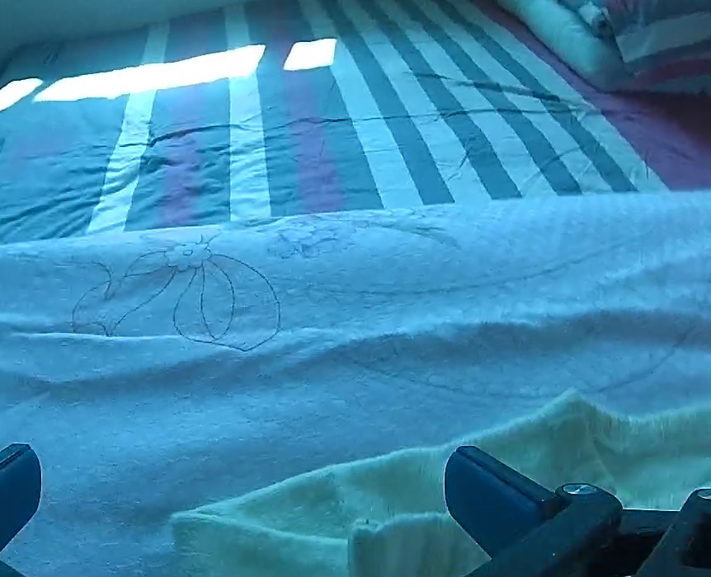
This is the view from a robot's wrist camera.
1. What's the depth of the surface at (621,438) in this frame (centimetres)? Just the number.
22
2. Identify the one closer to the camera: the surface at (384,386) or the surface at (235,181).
surface at (384,386)
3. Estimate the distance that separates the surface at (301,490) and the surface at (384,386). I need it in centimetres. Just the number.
6
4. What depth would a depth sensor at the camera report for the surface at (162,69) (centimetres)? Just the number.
126
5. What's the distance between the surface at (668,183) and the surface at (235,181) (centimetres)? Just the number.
69
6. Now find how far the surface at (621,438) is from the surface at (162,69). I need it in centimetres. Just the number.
128
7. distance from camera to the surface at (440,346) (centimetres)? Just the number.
26
